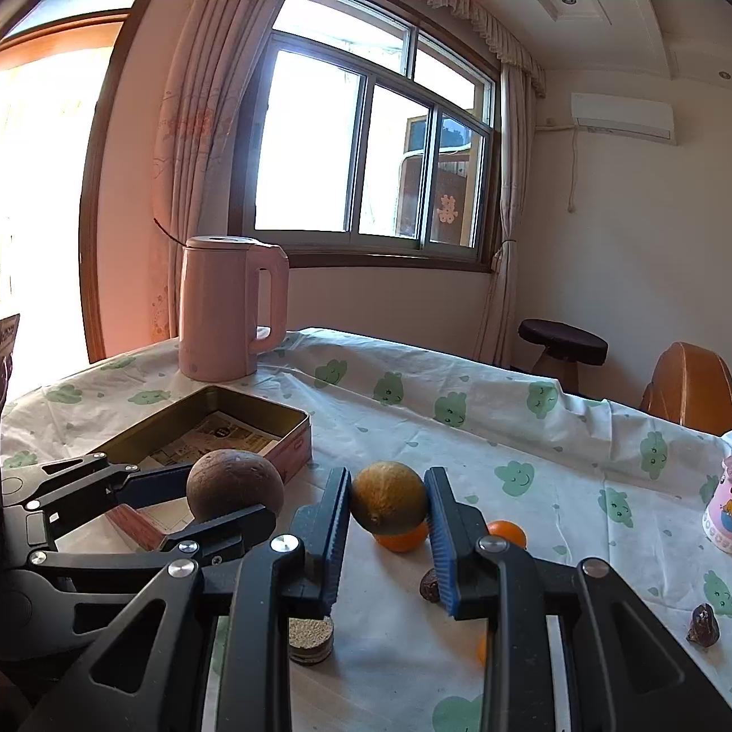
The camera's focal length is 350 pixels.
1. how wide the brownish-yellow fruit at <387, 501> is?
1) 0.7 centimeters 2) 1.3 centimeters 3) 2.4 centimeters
3
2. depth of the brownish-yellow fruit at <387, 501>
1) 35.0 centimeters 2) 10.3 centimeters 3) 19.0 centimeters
2
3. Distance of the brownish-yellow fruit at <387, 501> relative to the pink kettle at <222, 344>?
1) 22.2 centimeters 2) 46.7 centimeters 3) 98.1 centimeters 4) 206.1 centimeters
2
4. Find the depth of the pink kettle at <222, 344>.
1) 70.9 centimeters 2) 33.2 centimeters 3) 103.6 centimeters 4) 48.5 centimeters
4
